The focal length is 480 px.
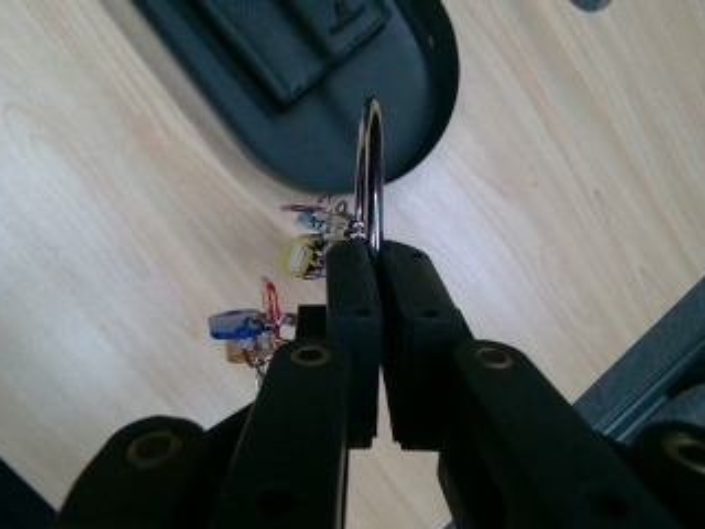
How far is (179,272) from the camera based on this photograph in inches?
11.67

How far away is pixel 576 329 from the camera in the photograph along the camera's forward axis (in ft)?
1.24

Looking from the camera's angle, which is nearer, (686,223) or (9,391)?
(9,391)

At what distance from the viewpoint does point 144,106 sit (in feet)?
0.94

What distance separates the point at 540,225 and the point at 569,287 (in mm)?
54

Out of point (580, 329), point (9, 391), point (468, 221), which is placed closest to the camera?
point (9, 391)

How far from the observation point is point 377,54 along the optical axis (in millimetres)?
319

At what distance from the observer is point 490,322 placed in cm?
35.6

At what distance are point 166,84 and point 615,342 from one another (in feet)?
1.24

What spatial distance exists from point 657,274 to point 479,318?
0.16 meters

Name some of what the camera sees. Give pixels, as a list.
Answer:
- large silver metal key ring (371,166)

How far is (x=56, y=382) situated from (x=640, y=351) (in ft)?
4.28

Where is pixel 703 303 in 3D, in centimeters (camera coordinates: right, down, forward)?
(89.9, 9.9, 125.4)

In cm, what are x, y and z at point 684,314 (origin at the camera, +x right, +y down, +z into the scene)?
(84.1, 12.6, 124.2)

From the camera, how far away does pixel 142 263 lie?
0.29 metres

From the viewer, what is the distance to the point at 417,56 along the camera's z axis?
0.33m

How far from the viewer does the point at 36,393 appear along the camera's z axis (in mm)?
280

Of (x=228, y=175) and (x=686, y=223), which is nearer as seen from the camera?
(x=228, y=175)
